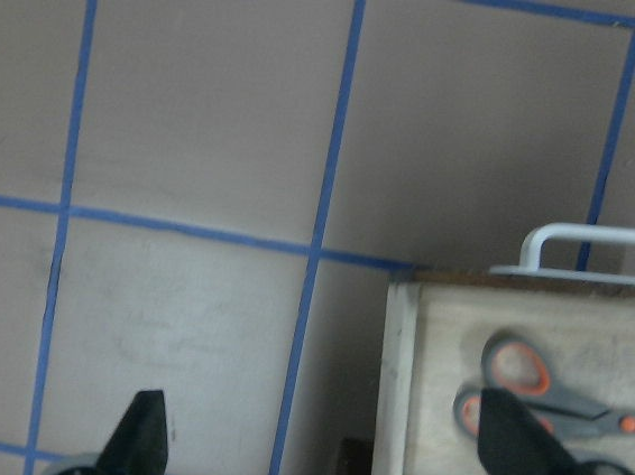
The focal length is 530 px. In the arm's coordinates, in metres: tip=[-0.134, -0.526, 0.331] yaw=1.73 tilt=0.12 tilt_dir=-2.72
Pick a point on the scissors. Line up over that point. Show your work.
Scissors: pixel (514, 366)
Where the gripper would land: (317, 275)
Gap right in the image ≈ 0.137 m
Gap up in the image ≈ -0.053 m
Image right, in the arm's axes = (cos(yaw), sin(yaw)) = (cos(1.73), sin(1.73)) = (-0.159, 0.987)
Image up, in the arm's axes = (-sin(yaw), cos(yaw)) = (-0.987, -0.159)
Move = gap right × image right + gap up × image up = 0.137 × (-0.159, 0.987) + (-0.053) × (-0.987, -0.159) = (0.031, 0.144) m
Target = tip + move = (-0.134, -0.526) + (0.031, 0.144) = (-0.103, -0.382) m
Distance to move = √(0.031² + 0.144²) = 0.147 m
Lined up before moving (within 0.02 m)? 0.147 ≥ 0.02, so no
